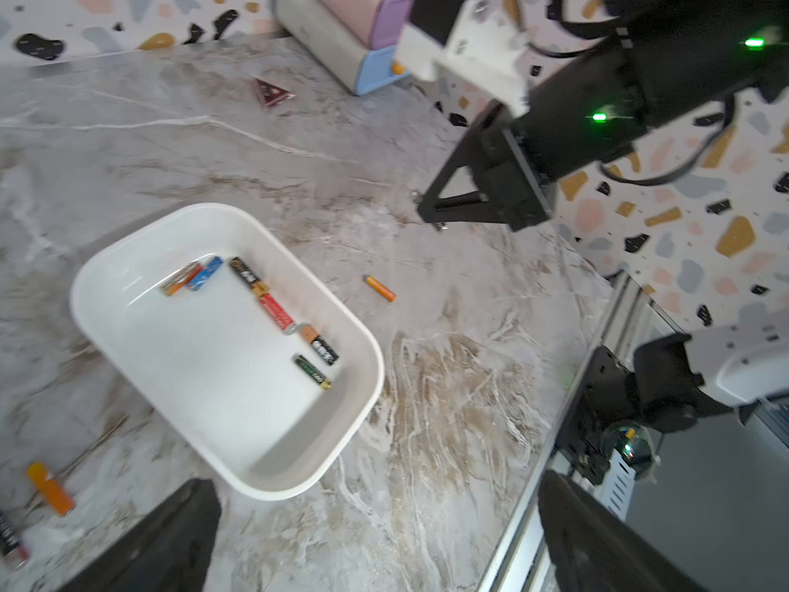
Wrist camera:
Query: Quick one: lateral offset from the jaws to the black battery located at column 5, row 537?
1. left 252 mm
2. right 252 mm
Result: 1.
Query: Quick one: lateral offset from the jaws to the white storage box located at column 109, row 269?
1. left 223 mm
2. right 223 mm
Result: 1.
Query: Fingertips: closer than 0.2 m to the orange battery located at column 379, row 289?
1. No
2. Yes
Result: 1.
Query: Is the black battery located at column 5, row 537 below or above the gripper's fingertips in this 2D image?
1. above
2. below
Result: 2.
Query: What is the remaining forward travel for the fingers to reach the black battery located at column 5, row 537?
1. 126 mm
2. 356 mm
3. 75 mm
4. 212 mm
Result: 3.
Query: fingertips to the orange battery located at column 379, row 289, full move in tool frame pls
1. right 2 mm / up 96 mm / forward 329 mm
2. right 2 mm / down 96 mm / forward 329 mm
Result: 2.
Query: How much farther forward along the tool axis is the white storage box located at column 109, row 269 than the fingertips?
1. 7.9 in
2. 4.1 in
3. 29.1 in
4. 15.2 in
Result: 1.
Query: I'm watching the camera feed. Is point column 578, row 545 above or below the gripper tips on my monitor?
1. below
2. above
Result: 1.
